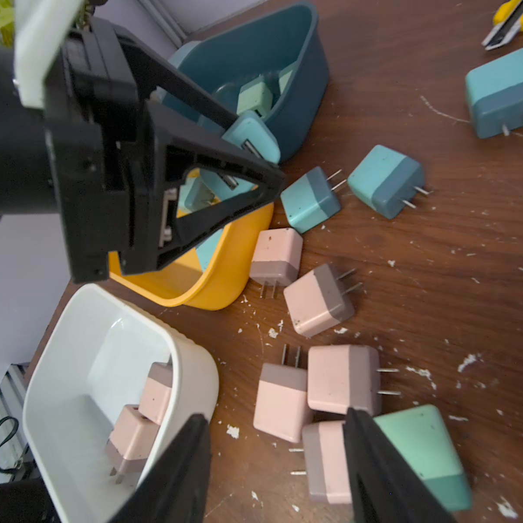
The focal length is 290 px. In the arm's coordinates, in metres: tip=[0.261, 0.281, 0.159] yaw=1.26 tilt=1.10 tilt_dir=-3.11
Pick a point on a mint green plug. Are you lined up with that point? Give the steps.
Mint green plug: pixel (424, 439)
Spot straight below the gripper: (383, 440)
Offset right in the picture ~ 0.029 m
Offset up in the picture ~ 0.001 m
Picture right, in the arm's axes = (cos(yaw), sin(yaw)) = (cos(1.26), sin(1.26)) = (0.306, 0.952)
Picture up, in the arm's axes = (-sin(yaw), cos(yaw)) = (-0.952, 0.306)
Move = offset right * picture right + offset up * picture up = 0.029 * (0.306, 0.952) + 0.001 * (-0.952, 0.306) = (0.008, 0.028) m
New position = tip + move = (0.261, 0.281) + (0.008, 0.028) = (0.269, 0.309) m
Distance to move = sqrt(0.008**2 + 0.028**2) = 0.029 m
Lined up (within 0.02 m)? 0.029 >= 0.02, so no
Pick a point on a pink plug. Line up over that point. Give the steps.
Pink plug: pixel (327, 462)
Spot straight below the gripper: (383, 440)
Offset right in the picture ~ -0.030 m
Offset up in the picture ~ -0.011 m
Picture right, in the arm's axes = (cos(yaw), sin(yaw)) = (cos(1.26), sin(1.26)) = (0.306, 0.952)
Picture up, in the arm's axes = (-sin(yaw), cos(yaw)) = (-0.952, 0.306)
Move = offset right * picture right + offset up * picture up = -0.030 * (0.306, 0.952) + (-0.011) * (-0.952, 0.306) = (0.001, -0.032) m
New position = tip + move = (0.261, 0.281) + (0.001, -0.032) = (0.262, 0.249) m
Distance to move = sqrt(0.001**2 + (-0.032)**2) = 0.032 m
Already lined up (within 0.02 m)? 0.032 >= 0.02, so no
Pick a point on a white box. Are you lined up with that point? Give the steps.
White box: pixel (197, 376)
Spot straight below the gripper: (383, 440)
Offset right in the picture ~ -0.135 m
Offset up in the picture ~ 0.046 m
Picture right, in the arm's axes = (cos(yaw), sin(yaw)) = (cos(1.26), sin(1.26)) = (0.306, 0.952)
Picture up, in the arm's axes = (-sin(yaw), cos(yaw)) = (-0.952, 0.306)
Move = offset right * picture right + offset up * picture up = -0.135 * (0.306, 0.952) + 0.046 * (-0.952, 0.306) = (-0.085, -0.114) m
New position = tip + move = (0.261, 0.281) + (-0.085, -0.114) = (0.176, 0.167) m
Distance to move = sqrt((-0.085)**2 + (-0.114)**2) = 0.142 m
Lined up (within 0.02 m)? 0.142 >= 0.02, so no
